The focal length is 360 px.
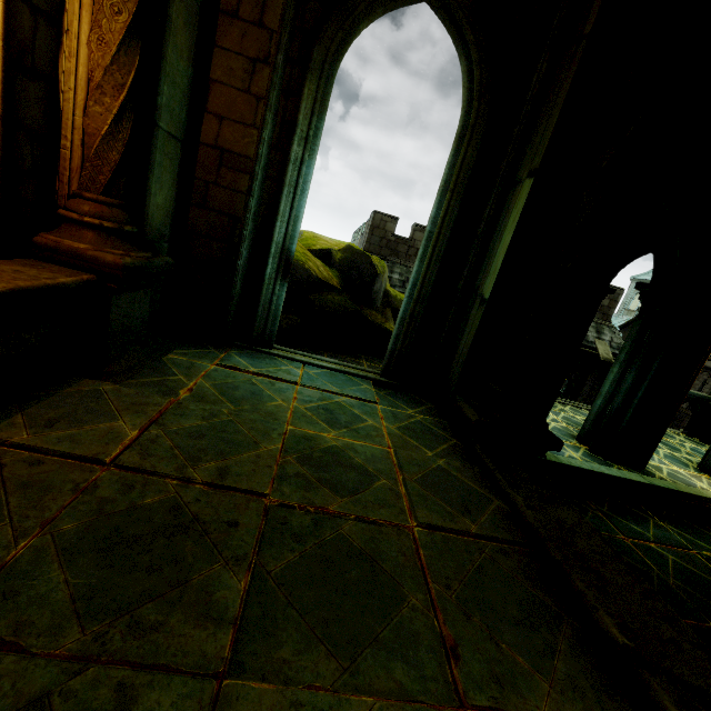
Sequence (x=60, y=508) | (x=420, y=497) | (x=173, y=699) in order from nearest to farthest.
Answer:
1. (x=173, y=699)
2. (x=60, y=508)
3. (x=420, y=497)

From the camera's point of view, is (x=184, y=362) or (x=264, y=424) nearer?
(x=264, y=424)

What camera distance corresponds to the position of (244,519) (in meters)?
2.29

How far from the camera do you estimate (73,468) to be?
2301mm

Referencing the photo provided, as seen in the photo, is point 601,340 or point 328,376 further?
point 601,340

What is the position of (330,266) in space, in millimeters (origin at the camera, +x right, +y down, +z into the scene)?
(-740, -2647, 10523)

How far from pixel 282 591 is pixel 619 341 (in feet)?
76.5

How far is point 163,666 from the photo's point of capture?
4.78 feet

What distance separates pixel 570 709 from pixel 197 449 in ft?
8.87

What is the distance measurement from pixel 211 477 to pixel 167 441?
0.54 metres

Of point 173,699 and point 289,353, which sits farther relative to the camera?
point 289,353

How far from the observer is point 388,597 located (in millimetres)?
2082

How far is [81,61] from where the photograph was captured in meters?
3.20

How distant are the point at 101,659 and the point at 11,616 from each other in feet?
1.42

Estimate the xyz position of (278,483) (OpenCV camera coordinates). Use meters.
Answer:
(-0.59, 0.98, 2.71)

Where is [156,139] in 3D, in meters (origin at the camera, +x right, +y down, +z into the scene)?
(-2.14, -2.32, 3.81)

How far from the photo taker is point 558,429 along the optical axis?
7730 mm

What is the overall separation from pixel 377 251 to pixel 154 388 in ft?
52.7

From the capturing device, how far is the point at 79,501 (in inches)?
81.7

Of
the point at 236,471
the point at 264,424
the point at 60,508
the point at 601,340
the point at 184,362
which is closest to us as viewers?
the point at 60,508

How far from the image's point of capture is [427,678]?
5.64ft

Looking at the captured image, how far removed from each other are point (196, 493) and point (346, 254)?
31.3 feet

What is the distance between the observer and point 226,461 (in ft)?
8.97
